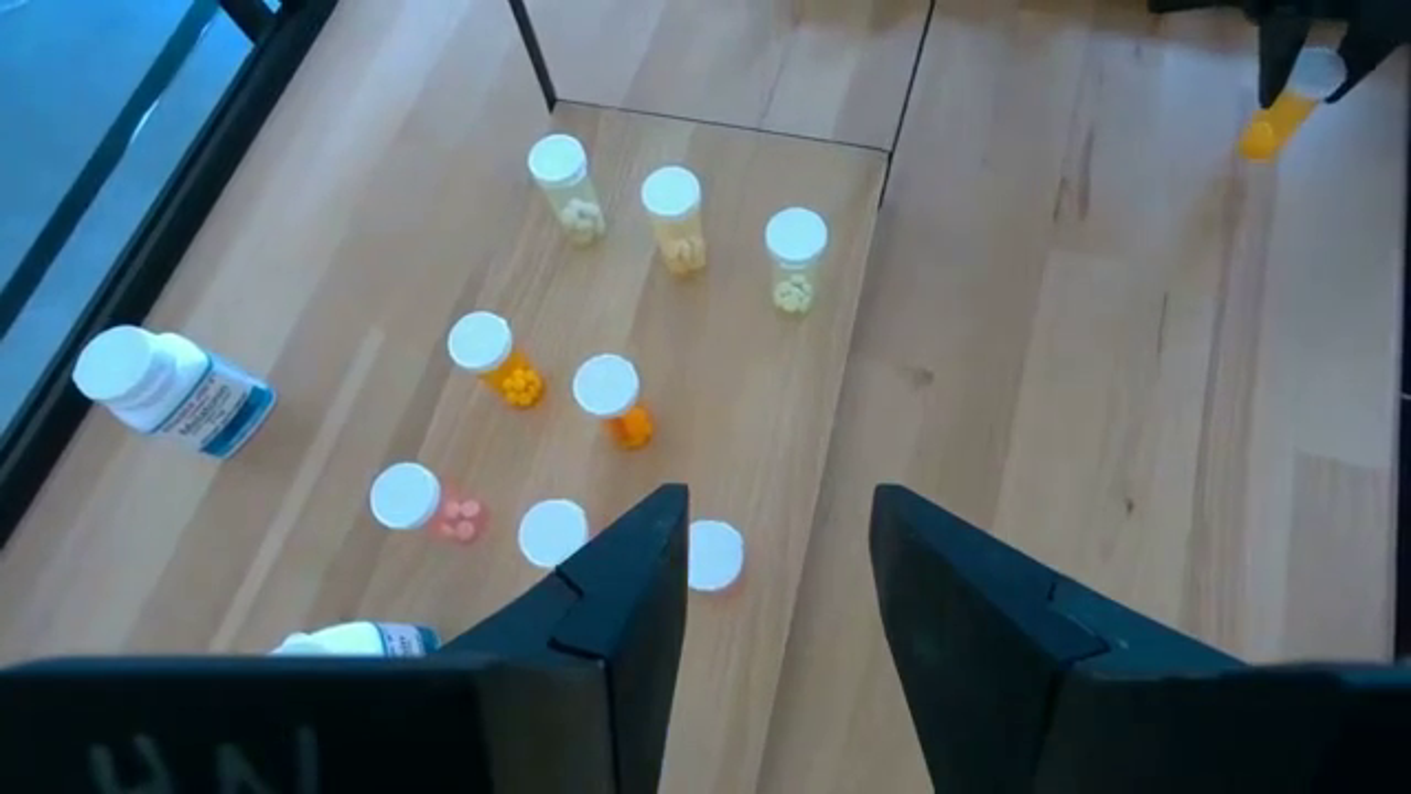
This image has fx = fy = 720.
**Suppose this photo were printed on window glass so it reads correctly from indoors. Seen from outdoors, is the white bottle near (179, 395) to the right or left of the white cap near (404, 497)?**
Right.

**Turn this picture upside down. Is the white cap near (404, 497) then on the right or left of the white bottle near (179, 395)?**
Left.

**If a list named the white cap near (404, 497) as the compact one and the white bottle near (179, 395) as the bulky one, would the list contain an error?**
No.

**If a gripper can open just wide enough to grasp the white bottle near (179, 395), can it open wide enough to grasp the white cap near (404, 497)?**
Yes.

